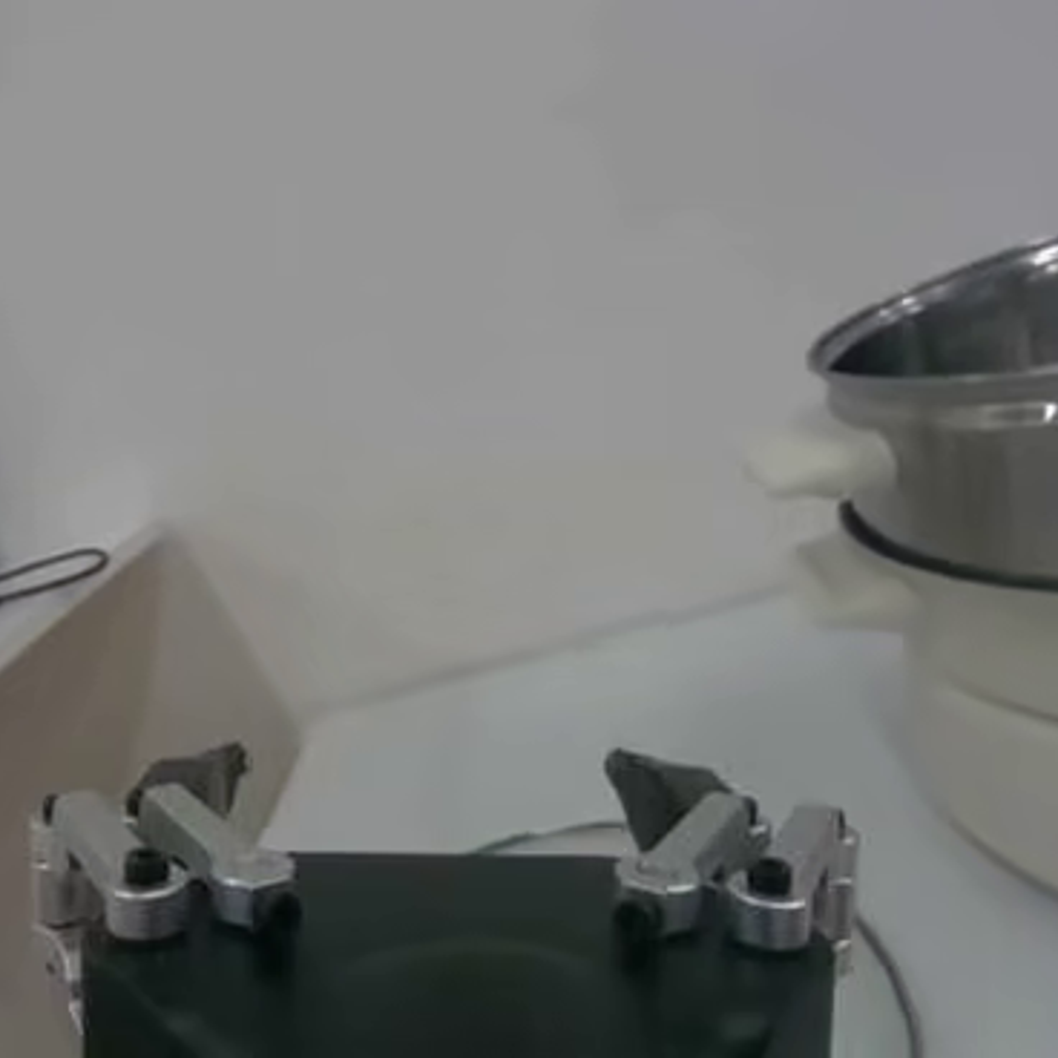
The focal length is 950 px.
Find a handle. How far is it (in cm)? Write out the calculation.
Location: (823, 461)
Edges: (752, 450), (892, 457)
Size in pixels = √((892 - 752)² + (457 - 450)²) = 140 px
True size ≈ 5.5 cm
Distance from the camera = focal length × true size / size in pixels = 950 × 5.5 / 140 = 37.3 cm
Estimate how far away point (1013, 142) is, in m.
0.606
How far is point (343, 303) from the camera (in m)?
0.693
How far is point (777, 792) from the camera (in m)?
0.492
